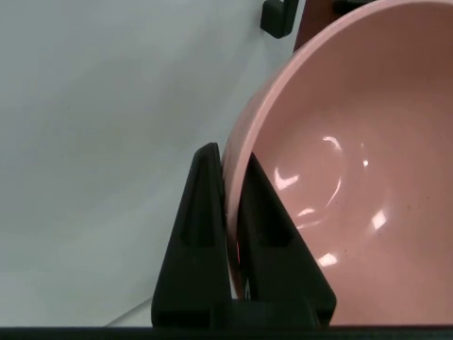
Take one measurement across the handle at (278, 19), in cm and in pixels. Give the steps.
True size ≈ 2.2 cm
Opposite edges: (260, 19), (293, 19)
Size in pixels = 293 − 260 = 33 px
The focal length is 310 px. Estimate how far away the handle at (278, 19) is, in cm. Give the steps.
Distance from the camera = focal length × true size ÷ size in pixels = 310 × 2.2 ÷ 33 = 20.7 cm
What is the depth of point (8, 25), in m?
0.14
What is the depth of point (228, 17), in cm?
20.3
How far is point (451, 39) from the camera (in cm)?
11.3
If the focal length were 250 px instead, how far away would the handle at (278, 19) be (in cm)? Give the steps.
Distance from the camera = focal length × true size ÷ size in pixels = 250 × 2.2 ÷ 33 = 16.7 cm
